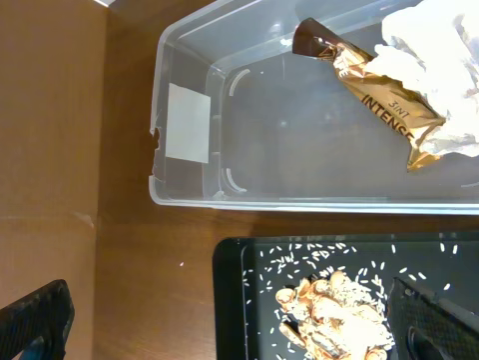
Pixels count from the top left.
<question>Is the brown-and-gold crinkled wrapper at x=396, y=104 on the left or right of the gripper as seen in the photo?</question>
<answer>Right</answer>
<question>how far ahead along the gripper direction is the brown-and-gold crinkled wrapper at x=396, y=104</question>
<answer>0.187 m</answer>
